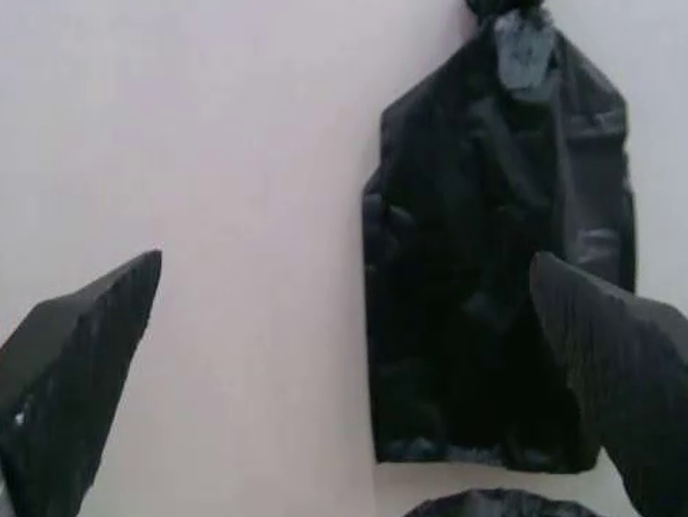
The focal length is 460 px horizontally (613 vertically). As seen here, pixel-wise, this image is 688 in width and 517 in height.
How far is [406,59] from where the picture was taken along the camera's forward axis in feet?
1.660

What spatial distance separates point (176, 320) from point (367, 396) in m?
0.242

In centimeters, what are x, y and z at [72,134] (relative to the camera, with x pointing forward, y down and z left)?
(48.7, -10.2, 29.9)

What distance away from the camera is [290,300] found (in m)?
0.542

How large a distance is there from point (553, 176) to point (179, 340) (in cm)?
43.4

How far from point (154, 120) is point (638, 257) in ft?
1.877

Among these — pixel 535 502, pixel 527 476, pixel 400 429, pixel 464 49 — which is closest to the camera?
pixel 535 502

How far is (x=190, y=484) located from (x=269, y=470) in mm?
102

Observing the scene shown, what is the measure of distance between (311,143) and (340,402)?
0.238 m

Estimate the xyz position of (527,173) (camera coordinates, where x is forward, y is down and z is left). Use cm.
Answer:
(49.0, -6.5, -18.8)

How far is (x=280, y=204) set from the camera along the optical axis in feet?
1.710

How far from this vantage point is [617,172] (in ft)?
1.737

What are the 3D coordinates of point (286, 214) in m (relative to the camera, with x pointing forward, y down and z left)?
(0.523, -0.037, 0.066)

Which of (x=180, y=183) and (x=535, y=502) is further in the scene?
(x=180, y=183)

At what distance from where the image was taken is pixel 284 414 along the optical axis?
1.862ft

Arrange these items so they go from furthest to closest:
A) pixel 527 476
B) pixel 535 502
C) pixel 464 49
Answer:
pixel 527 476, pixel 464 49, pixel 535 502

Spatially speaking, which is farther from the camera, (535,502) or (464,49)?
(464,49)

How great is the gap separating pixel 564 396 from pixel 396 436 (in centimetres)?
18.6

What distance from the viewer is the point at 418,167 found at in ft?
1.633

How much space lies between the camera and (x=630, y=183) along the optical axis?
0.551m

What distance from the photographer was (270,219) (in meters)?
0.523

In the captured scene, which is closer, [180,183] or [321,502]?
[180,183]

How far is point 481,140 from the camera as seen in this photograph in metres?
0.491
